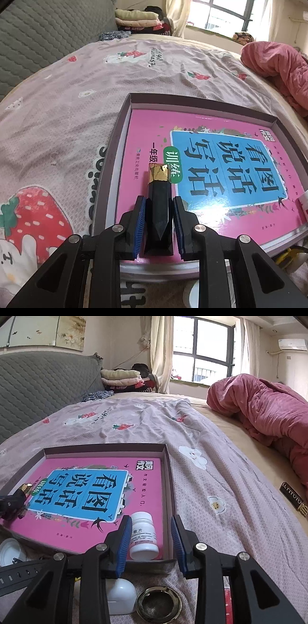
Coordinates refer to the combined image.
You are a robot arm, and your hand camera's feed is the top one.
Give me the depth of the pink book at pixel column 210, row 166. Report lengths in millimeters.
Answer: ~167 mm
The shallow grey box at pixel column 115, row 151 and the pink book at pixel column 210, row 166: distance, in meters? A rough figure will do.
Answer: ~0.11 m
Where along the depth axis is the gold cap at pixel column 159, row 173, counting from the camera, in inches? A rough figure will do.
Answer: ~5 in
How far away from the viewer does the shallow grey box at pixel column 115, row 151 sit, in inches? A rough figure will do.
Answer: ~6 in
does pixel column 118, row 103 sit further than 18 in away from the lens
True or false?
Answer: false
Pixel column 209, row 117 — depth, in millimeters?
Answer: ~232 mm
